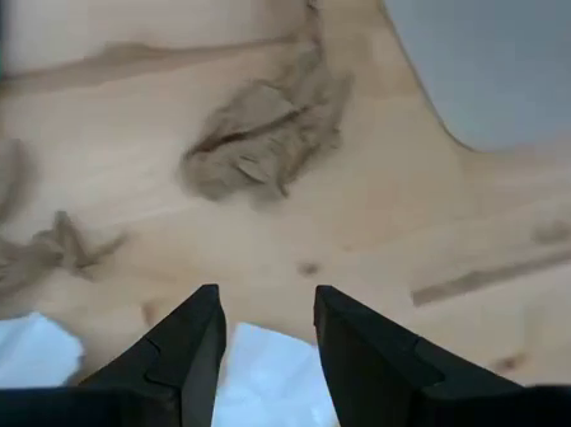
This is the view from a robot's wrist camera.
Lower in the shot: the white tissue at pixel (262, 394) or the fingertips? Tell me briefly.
In the shot, the white tissue at pixel (262, 394) appears lower than the fingertips.

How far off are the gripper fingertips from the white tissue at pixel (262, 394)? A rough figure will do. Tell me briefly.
roughly 13 cm

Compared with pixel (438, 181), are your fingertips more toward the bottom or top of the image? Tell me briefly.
The fingertips are closer to the bottom edge than pixel (438, 181).

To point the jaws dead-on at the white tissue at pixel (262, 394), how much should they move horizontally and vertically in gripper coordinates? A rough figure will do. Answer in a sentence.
Move 1 cm to the right and 10 cm down.

